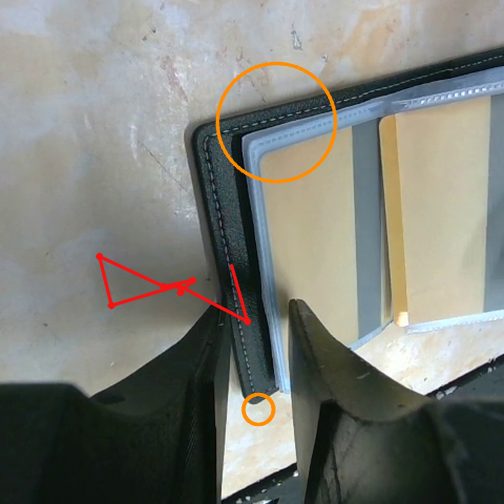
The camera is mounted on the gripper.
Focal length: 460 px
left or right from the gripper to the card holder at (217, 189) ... left
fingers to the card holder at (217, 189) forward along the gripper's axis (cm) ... 1.6
